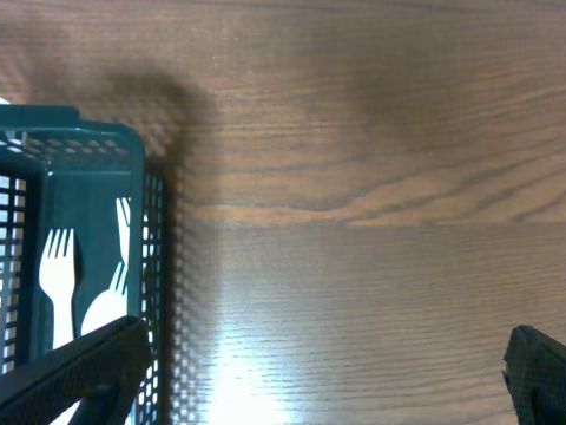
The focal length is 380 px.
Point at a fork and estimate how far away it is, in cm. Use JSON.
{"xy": [57, 263], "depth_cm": 29.7}
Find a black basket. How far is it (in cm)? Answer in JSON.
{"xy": [46, 165], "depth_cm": 29.8}
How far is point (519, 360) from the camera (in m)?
0.089
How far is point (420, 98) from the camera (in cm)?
33.5
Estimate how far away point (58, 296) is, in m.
0.298
